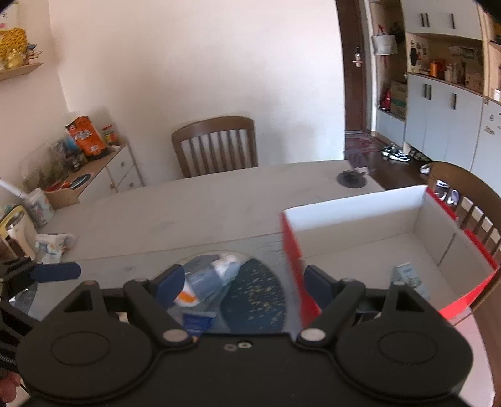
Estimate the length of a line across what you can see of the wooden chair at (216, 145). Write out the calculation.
True size ~ 45.1 cm
Opposite edges: (174, 152), (255, 139)
Size in the image = sqrt((255 - 174)**2 + (152 - 139)**2) = 82 px
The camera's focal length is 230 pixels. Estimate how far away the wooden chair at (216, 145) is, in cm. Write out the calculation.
Depth = focal length * true size / size in the image = 230 * 45.1 / 82 = 126.5 cm
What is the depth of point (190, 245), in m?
0.466
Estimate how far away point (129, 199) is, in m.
0.669
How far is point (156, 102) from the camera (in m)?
1.112
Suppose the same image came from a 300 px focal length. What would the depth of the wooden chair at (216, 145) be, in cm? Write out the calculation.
Depth = focal length * true size / size in the image = 300 * 45.1 / 82 = 165.0 cm
